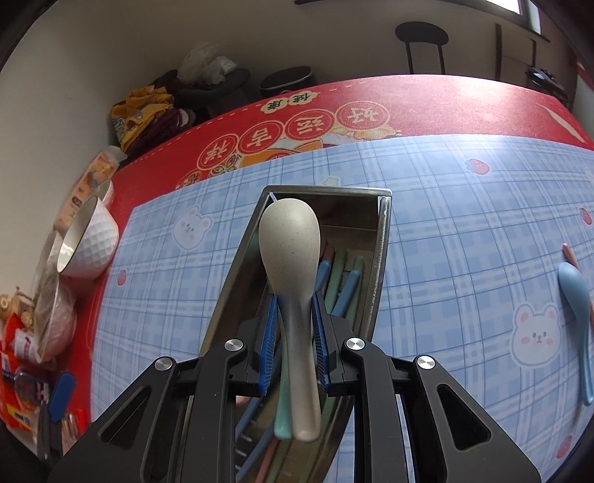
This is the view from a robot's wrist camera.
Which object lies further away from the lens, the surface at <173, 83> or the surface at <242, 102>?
The surface at <242, 102>
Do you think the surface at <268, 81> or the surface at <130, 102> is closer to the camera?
The surface at <130, 102>
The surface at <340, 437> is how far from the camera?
Roughly 81 mm
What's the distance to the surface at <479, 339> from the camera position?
Roughly 107 mm
